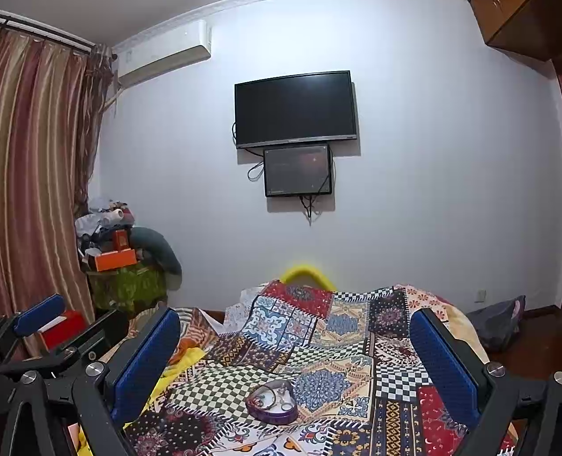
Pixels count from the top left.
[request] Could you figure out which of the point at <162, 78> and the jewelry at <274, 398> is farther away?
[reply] The point at <162, 78>.
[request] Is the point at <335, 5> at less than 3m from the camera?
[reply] Yes.
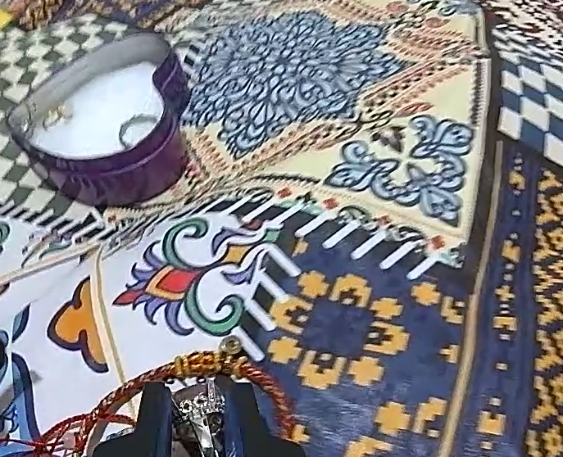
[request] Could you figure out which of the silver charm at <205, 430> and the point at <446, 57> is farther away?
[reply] The point at <446, 57>.
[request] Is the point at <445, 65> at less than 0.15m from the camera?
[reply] No.
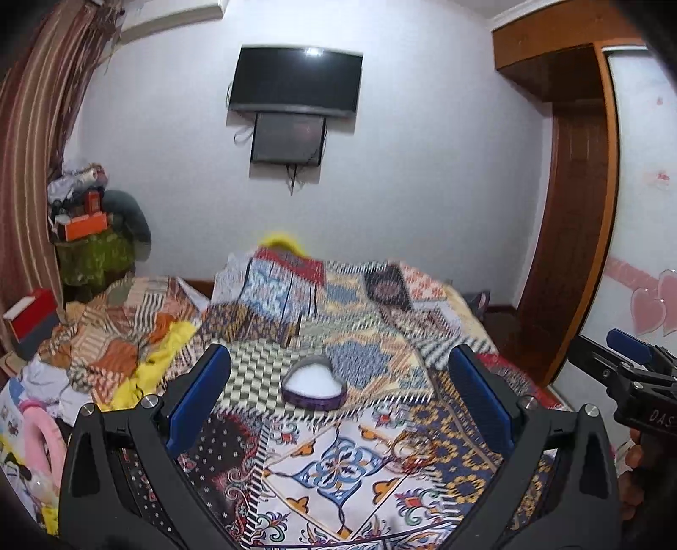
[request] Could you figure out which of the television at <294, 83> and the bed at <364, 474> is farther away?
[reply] The television.
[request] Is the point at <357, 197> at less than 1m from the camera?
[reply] No.
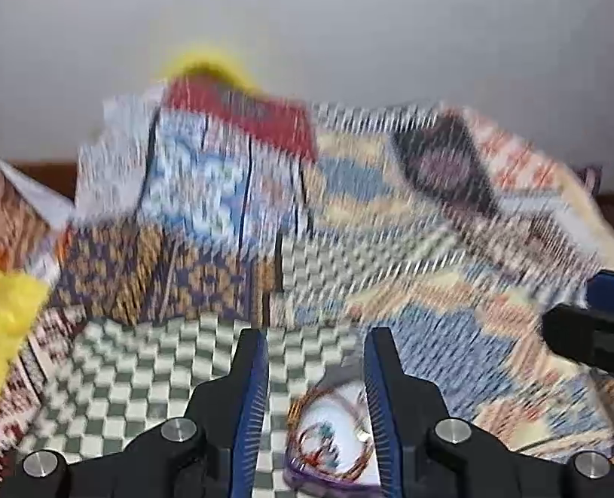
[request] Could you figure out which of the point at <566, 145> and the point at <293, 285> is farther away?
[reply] The point at <566, 145>.
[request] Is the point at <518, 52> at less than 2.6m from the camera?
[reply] Yes.
